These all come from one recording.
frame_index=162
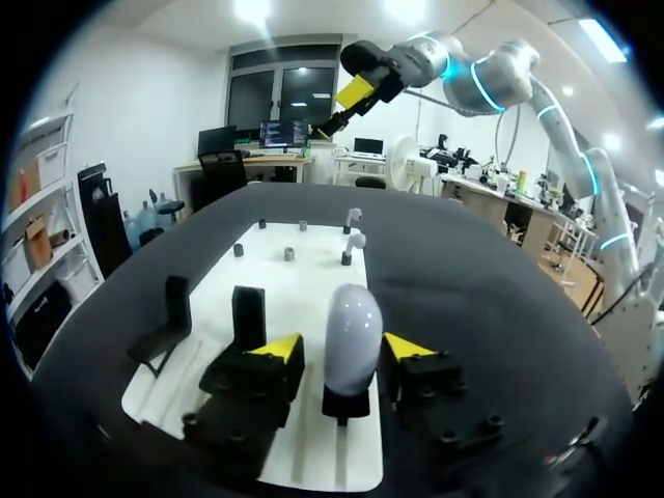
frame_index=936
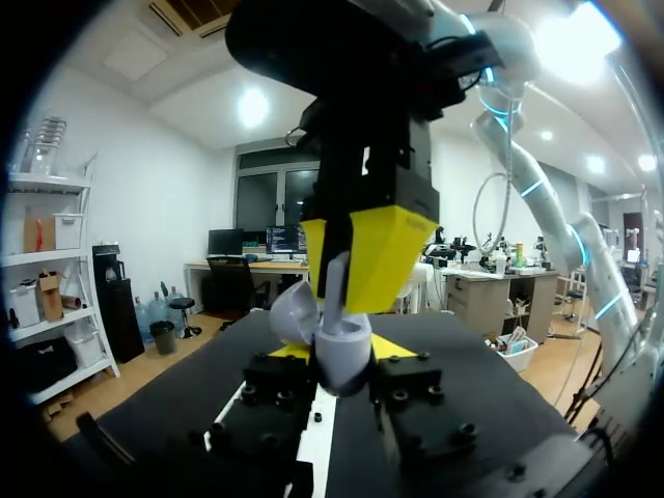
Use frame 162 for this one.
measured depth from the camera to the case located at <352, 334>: 0.076 m
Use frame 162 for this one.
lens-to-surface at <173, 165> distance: 1.895 m
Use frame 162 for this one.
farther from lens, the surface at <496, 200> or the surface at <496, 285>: The surface at <496, 200>
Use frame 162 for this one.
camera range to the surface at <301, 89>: 2.304 m
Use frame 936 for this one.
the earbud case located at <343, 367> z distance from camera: 0.081 m
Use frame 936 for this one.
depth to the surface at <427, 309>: 2.410 m
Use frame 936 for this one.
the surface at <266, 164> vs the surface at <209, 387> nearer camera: The surface at <209, 387>
